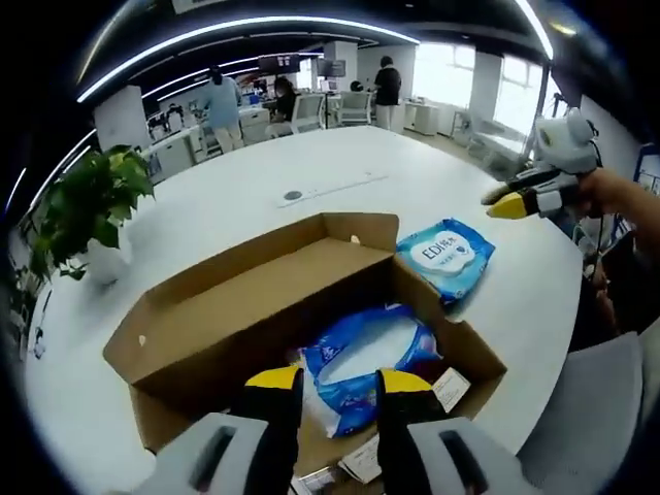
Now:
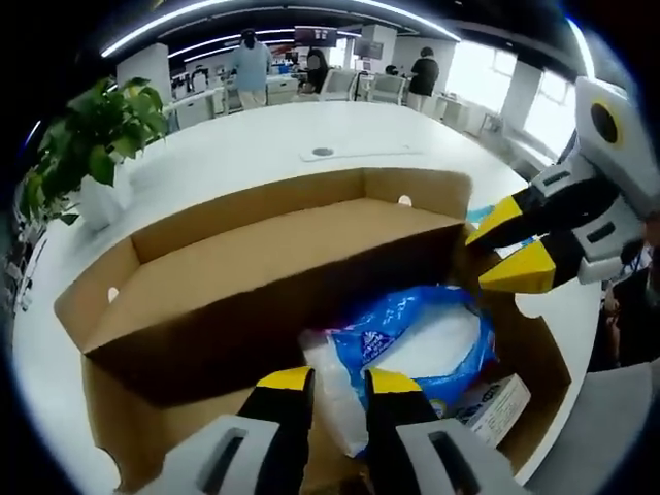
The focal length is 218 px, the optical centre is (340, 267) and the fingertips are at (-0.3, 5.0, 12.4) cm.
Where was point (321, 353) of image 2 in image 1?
[299, 364]
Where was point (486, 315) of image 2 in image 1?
[425, 323]
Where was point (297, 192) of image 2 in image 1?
[272, 243]
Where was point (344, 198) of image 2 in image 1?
[312, 240]
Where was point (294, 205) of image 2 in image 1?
[272, 254]
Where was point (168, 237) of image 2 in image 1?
[178, 292]
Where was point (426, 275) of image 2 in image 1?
[373, 298]
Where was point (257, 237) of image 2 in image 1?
[247, 287]
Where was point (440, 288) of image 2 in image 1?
[386, 306]
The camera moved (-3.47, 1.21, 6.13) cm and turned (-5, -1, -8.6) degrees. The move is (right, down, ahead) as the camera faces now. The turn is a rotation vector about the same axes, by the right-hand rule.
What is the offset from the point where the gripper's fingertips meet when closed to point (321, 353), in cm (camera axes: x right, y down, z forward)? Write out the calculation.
Match in image 1: (299, 364)
Lens distortion: too large to triangulate
Estimated depth ≈ 13.1 cm
Right of the camera ≈ -1.2 cm
Down from the camera ≈ 5.5 cm
Offset = (right, down, depth) - fingertips = (-1.2, 5.5, 13.1) - (-0.3, 5.0, 12.4) = (-0.9, 0.5, 0.7) cm
Between the fingers? maybe
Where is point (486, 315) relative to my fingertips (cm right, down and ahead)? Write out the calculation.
Match in image 1: (425, 323)
Lens distortion: too large to triangulate
Estimated depth ≈ 13.6 cm
Right of the camera ≈ 11.1 cm
Down from the camera ≈ 3.6 cm
Offset = (right, down, depth) - fingertips = (11.1, 3.6, 13.6) - (-0.3, 5.0, 12.4) = (11.4, -1.4, 1.2) cm
Between the fingers? no
